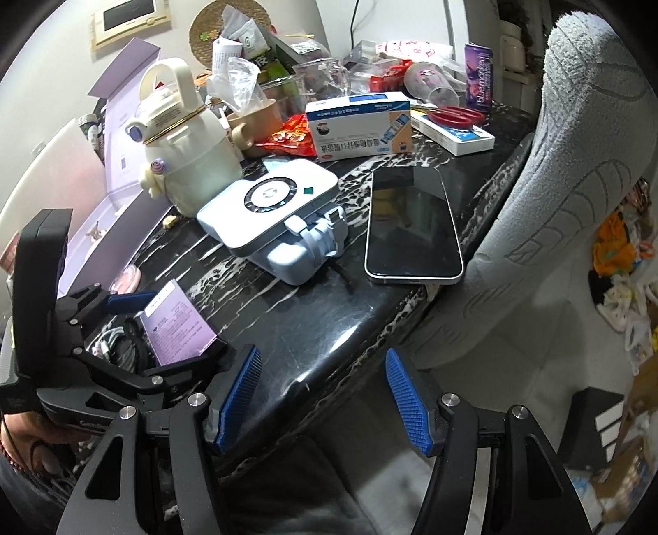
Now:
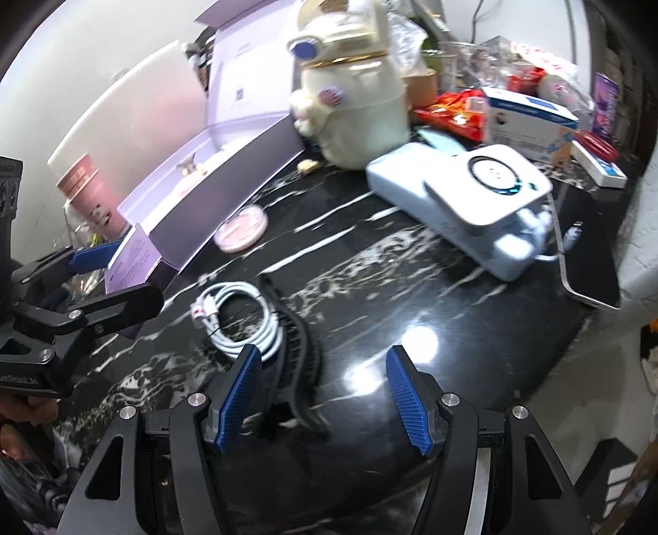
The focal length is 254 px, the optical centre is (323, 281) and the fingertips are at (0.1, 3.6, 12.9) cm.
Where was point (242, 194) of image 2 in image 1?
[128, 254]
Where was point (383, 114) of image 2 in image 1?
[209, 164]
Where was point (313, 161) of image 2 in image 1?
[173, 216]
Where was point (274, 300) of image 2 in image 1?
[135, 336]
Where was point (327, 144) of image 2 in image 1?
[173, 201]
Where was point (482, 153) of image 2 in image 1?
[272, 175]
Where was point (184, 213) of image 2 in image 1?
[87, 276]
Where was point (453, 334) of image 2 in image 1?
[245, 341]
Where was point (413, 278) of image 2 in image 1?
[221, 300]
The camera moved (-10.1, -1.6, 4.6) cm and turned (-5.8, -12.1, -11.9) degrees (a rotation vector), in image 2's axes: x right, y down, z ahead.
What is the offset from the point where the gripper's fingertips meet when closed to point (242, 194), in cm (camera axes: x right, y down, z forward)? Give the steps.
Match in image 1: (128, 254)
Lens distortion: too large to triangulate
Depth ≈ 26.5 cm
Right of the camera ≈ -9.2 cm
Down from the camera ≈ -9.8 cm
From the fingertips = (right, down, depth) − fingertips = (-9.2, -9.8, 26.5) − (0.1, 3.6, 12.9) = (-9.3, -13.4, 13.6) cm
If I closed now, would that point be between the fingertips? no
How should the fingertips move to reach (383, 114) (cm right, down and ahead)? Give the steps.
Match in image 1: (209, 164)
Lens distortion: too large to triangulate
Depth ≈ 18.1 cm
Right of the camera ≈ 5.1 cm
Down from the camera ≈ -14.5 cm
From the fingertips = (right, down, depth) − fingertips = (5.1, -14.5, 18.1) − (0.1, 3.6, 12.9) = (5.0, -18.1, 5.2) cm
If I closed now, would that point be between the fingertips? no
